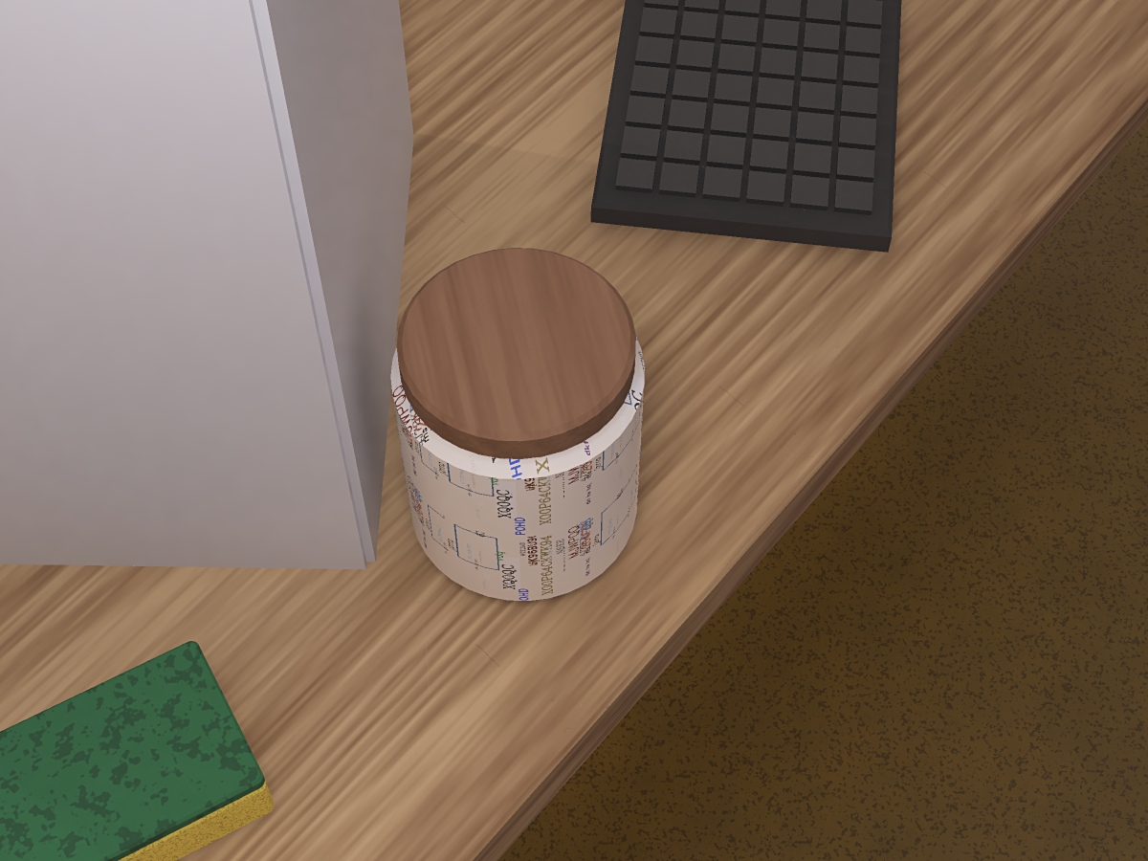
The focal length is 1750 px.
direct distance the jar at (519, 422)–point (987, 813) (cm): 81.2
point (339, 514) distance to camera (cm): 64.0
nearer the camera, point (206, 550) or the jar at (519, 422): jar at (519, 422)
